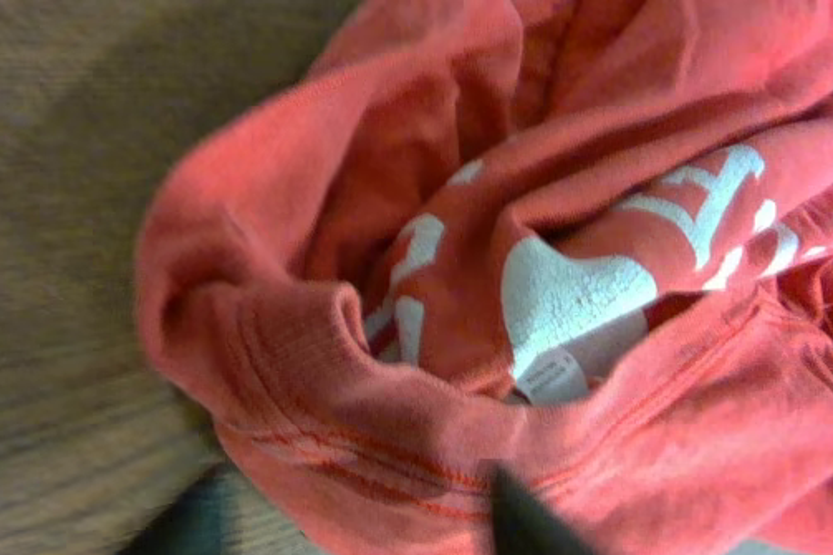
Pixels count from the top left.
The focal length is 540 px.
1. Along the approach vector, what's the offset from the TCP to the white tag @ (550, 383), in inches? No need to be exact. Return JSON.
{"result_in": 2}
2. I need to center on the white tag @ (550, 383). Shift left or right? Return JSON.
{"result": "right"}
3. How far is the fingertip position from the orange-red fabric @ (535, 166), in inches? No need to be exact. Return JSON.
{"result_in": 3}
